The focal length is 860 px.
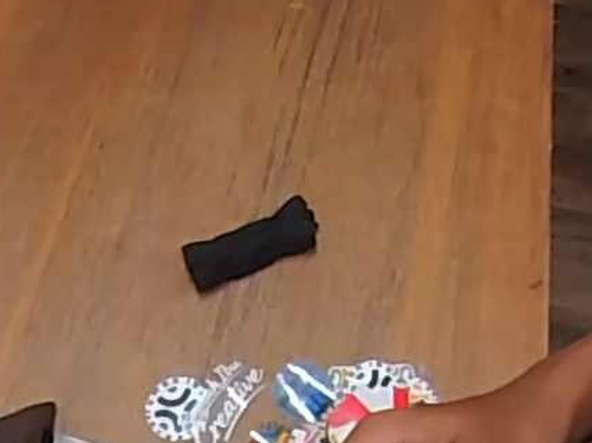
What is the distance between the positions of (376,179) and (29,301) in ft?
1.177

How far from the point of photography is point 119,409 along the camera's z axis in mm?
764

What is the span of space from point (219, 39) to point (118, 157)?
0.182 meters

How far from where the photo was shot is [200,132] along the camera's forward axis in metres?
0.895

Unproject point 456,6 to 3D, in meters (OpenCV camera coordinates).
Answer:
(0.188, -0.252, 1.003)

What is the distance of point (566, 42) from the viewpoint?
2067mm

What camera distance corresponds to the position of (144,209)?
2.786 feet

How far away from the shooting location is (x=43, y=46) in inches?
37.19

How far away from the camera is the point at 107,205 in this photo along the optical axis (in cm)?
85.4

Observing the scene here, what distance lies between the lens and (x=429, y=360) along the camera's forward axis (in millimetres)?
785

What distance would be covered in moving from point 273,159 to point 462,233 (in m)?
0.205

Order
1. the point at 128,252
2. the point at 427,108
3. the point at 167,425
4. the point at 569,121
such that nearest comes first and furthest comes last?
the point at 167,425 < the point at 128,252 < the point at 427,108 < the point at 569,121

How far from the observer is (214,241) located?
32.25 inches

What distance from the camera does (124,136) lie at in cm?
89.7

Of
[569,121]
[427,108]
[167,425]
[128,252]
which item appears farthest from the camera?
[569,121]

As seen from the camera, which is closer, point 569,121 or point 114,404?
point 114,404

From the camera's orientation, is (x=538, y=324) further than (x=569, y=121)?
No

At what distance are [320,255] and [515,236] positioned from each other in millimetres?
197

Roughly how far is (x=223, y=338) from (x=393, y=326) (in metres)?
0.157

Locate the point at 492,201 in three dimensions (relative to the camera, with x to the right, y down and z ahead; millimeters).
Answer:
(201, -21, 877)

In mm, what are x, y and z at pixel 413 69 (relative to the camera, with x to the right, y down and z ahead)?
(131, -168, 952)

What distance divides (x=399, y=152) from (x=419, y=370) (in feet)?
0.778

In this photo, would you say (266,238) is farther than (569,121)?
No
